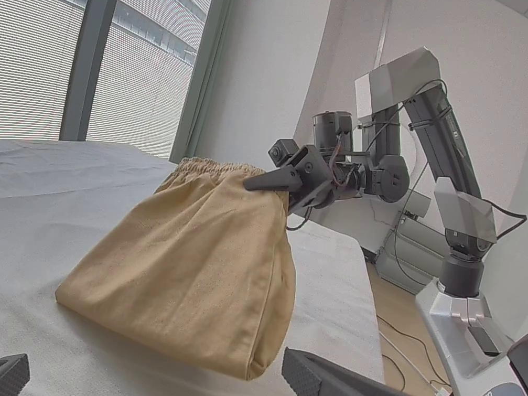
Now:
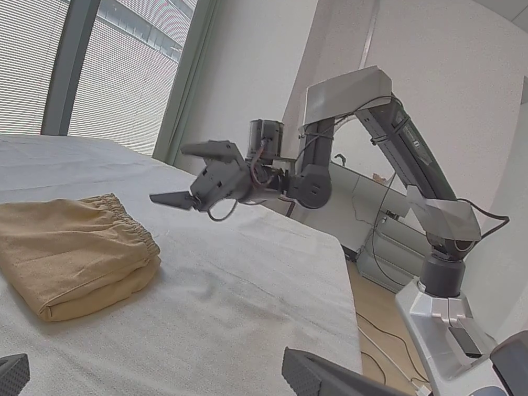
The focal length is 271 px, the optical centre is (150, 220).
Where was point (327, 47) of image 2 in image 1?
[342, 47]
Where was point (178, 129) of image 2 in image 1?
[194, 132]
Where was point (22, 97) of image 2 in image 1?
[39, 102]
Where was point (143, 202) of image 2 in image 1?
hidden
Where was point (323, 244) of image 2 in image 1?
[343, 245]
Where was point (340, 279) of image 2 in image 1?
[360, 281]
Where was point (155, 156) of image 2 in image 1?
[172, 159]
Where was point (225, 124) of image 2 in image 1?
[240, 125]
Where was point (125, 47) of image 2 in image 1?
[139, 52]
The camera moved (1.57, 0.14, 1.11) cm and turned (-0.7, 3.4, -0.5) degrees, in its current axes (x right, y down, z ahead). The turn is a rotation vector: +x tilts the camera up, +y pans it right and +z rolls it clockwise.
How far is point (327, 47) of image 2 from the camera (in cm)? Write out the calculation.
In image 1: (342, 47)
Lens distortion: too large to triangulate
Depth ≈ 201.5 cm
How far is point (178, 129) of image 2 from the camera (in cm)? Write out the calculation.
In image 1: (194, 132)
Lens distortion: small
Corrected for the turn = (194, 132) rotated by (0.7, -3.4, 0.5) degrees = (179, 129)
Parallax in x = 179 − 178 = 1 px, too small to triangulate
Depth ≈ 214.3 cm
